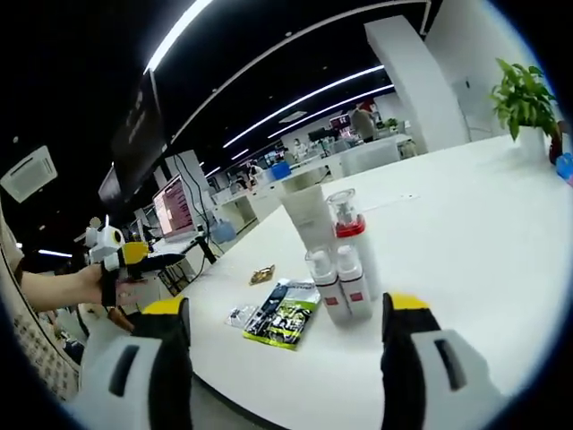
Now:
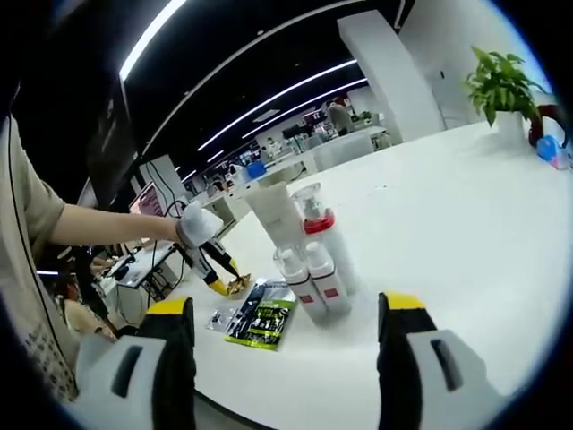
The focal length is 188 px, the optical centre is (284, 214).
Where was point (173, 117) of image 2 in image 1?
[199, 113]
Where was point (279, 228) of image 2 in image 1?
[311, 230]
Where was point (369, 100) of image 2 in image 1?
[395, 107]
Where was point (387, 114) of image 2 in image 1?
[413, 122]
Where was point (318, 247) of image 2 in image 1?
[349, 251]
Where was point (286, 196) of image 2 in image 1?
[321, 199]
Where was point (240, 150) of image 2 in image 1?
[265, 149]
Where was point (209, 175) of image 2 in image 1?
[232, 172]
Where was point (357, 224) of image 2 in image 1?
[382, 231]
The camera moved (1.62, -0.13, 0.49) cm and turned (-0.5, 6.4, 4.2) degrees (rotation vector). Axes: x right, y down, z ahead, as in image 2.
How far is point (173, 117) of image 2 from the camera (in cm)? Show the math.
In image 1: (199, 113)
Lens distortion: too large to triangulate
Estimated depth ≈ 293.5 cm
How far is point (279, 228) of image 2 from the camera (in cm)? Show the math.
In image 1: (311, 230)
Lens distortion: small
Without the rotation = (311, 230) rotated by (0.5, -6.4, -4.2) degrees = (291, 227)
Parallax in x = 291 - 279 = 12 px
Pixels from centre = 291 - 284 = 7 px
Depth = (focal length * move right - pixels from centre * move ahead) / parallax = (188 * 1.62 - 7 * 0.49) / 12 = (304.56 - 3.43) / 12 = 301.13 / 12 = 25.1 cm
